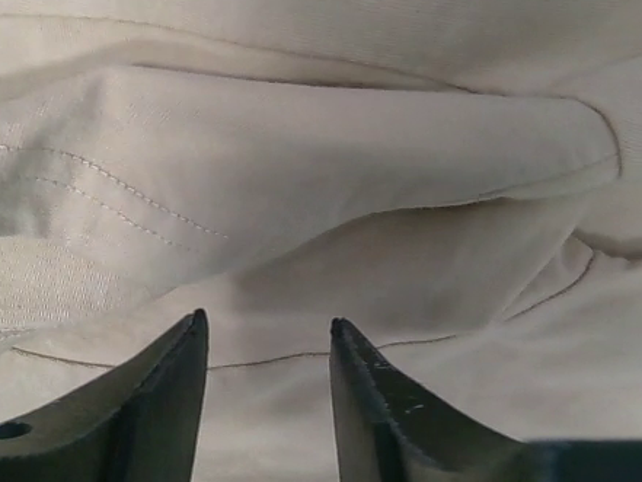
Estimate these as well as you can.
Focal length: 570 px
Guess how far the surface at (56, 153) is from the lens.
Its depth is about 5.2 inches.

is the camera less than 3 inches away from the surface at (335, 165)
no

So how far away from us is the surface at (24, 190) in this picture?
Roughly 5.3 inches.

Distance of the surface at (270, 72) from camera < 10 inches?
yes

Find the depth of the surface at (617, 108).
Its depth is about 5.5 inches.

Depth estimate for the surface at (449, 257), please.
The surface at (449, 257) sits about 6.2 inches away.

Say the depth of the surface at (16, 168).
Somewhere near 5.2 inches.

